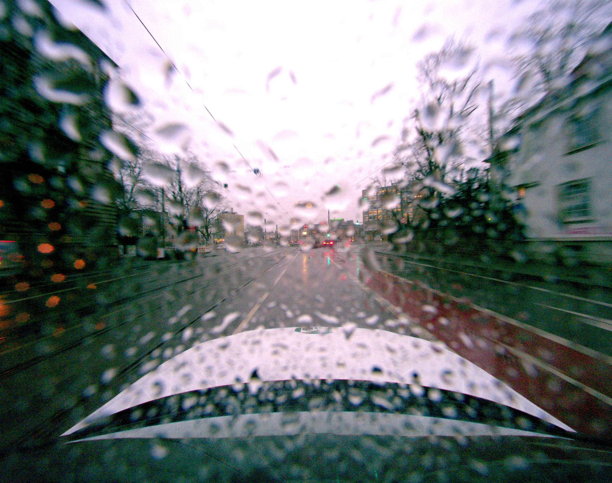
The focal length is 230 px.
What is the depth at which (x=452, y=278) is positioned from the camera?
345 inches

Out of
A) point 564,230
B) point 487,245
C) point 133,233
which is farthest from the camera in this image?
point 133,233

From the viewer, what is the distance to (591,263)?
1005 cm

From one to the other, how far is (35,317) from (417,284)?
32.7 feet

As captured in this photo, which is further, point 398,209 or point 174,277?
point 398,209

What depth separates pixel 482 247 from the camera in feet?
50.6

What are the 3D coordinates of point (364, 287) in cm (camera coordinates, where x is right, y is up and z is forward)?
(173, -149, 727)

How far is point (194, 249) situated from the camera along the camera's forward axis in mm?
27348

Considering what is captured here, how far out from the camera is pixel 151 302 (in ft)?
19.7

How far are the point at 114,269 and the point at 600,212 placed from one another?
2595 cm

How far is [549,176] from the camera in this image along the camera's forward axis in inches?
467

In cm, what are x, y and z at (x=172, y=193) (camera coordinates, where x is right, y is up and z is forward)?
(-1465, 496, 2441)

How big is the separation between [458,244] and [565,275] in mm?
10007

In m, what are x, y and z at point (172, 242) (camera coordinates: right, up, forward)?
(-24.16, -0.34, 39.98)

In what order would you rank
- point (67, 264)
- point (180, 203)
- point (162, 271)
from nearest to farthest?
point (67, 264) → point (162, 271) → point (180, 203)

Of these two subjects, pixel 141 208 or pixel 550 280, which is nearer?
pixel 550 280

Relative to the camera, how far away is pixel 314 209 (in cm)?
4126

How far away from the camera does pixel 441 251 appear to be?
20.2 metres

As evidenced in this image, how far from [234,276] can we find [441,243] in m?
18.0

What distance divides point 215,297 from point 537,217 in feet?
54.3

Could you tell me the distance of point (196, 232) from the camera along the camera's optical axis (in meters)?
27.3

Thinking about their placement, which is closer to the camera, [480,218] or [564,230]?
[564,230]

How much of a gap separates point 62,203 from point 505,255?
2553 cm
